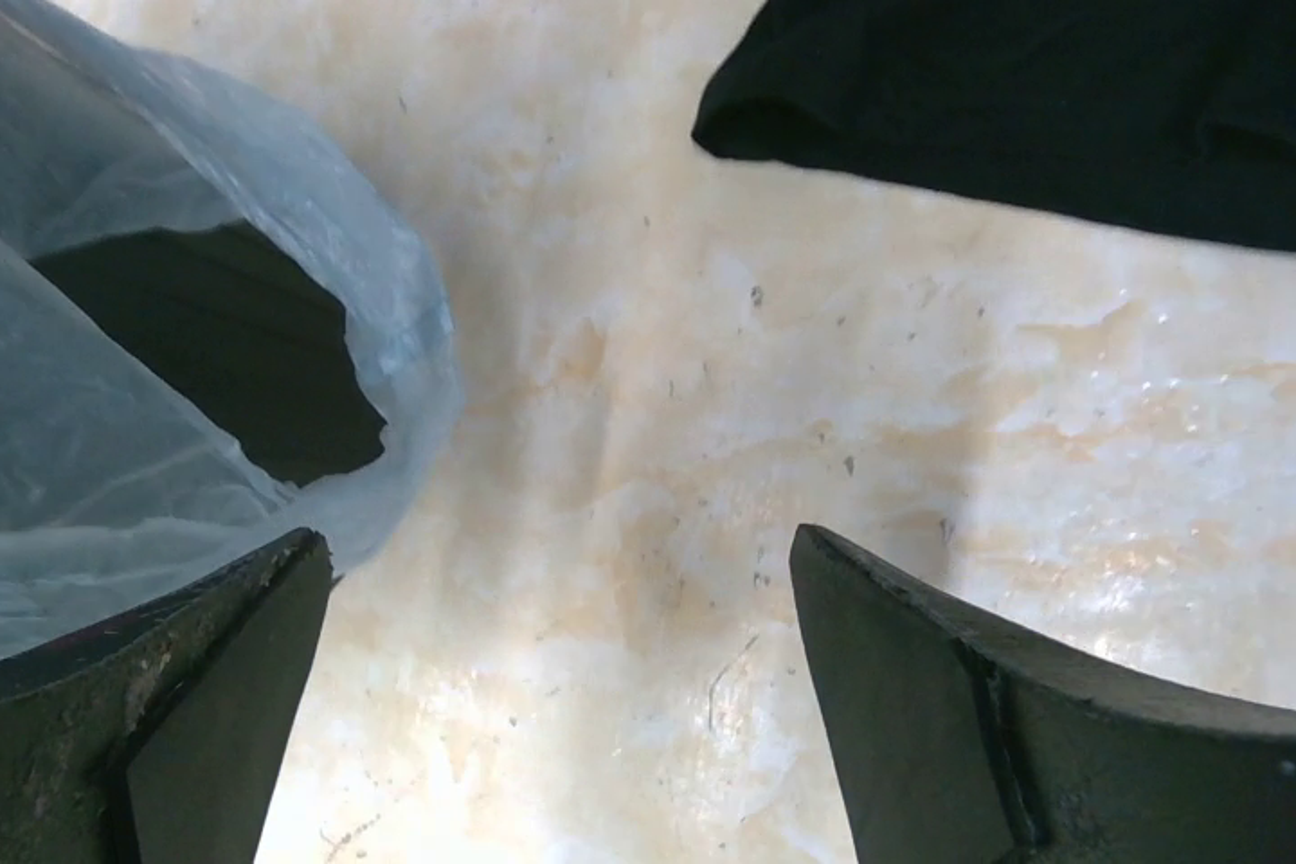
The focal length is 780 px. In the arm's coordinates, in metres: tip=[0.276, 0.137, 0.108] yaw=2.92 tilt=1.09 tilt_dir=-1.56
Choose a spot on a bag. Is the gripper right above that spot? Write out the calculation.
Bag: pixel (47, 161)
Going straight down, the gripper lands at: (689, 556)
Gap right in the picture ≈ -0.095 m
Gap up in the picture ≈ 0.077 m
Picture right, in the arm's axes = (cos(yaw), sin(yaw)) = (cos(2.92), sin(2.92)) = (-0.976, 0.220)
Picture up, in the arm's axes = (-sin(yaw), cos(yaw)) = (-0.220, -0.976)
Move = gap right × picture right + gap up × picture up = -0.095 × (-0.976, 0.220) + 0.077 × (-0.220, -0.976) = (0.076, -0.096) m
Goal = tip + move = (0.276, 0.137) + (0.076, -0.096) = (0.352, 0.041) m
Distance to move = √(0.076² + (-0.096)²) = 0.122 m
Lined up (within 0.02 m)? 0.122 ≥ 0.02, so no
